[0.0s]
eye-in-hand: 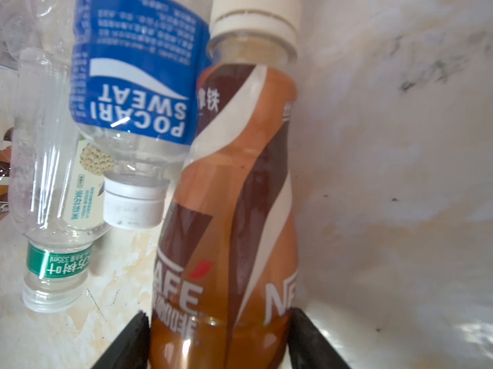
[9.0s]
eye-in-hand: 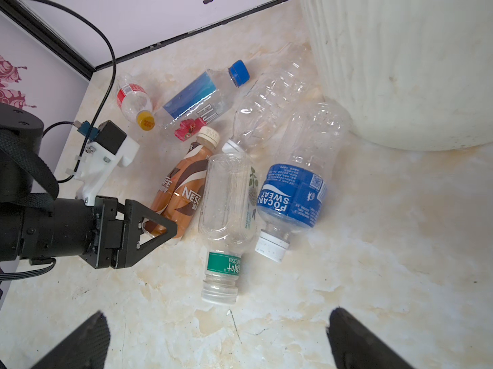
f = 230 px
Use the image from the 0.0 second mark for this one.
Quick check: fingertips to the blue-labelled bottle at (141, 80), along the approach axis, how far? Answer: approx. 2.9 cm
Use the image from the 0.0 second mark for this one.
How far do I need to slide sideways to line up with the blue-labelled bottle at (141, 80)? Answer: left by 2.9 cm
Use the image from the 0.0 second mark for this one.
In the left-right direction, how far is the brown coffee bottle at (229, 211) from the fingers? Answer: right by 0.3 cm
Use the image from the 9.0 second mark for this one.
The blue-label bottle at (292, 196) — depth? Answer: approx. 22.3 cm
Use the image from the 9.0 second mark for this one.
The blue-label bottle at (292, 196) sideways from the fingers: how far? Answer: right by 7.0 cm
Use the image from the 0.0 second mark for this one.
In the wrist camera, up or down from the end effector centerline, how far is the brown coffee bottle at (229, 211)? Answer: up by 5.1 cm
